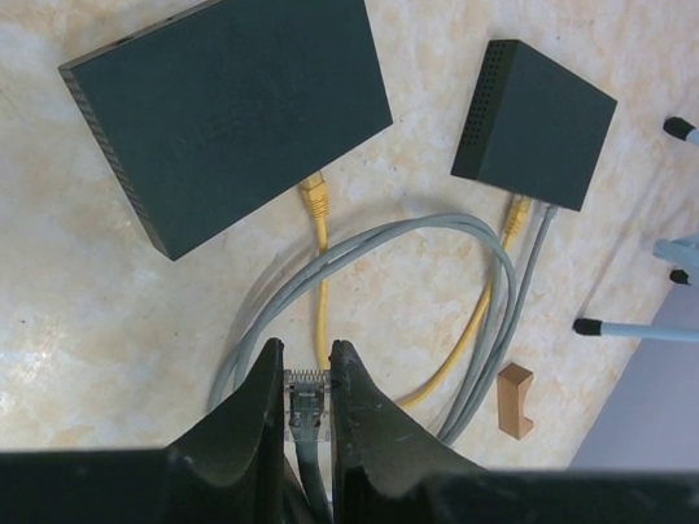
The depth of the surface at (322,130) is 31 centimeters.
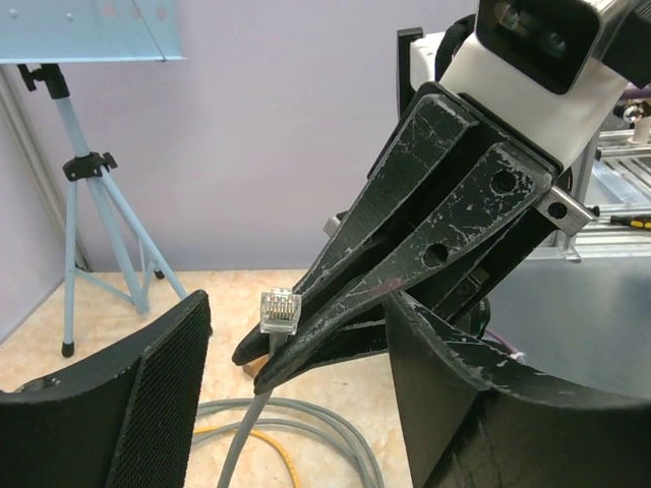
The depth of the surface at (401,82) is 50 centimeters.
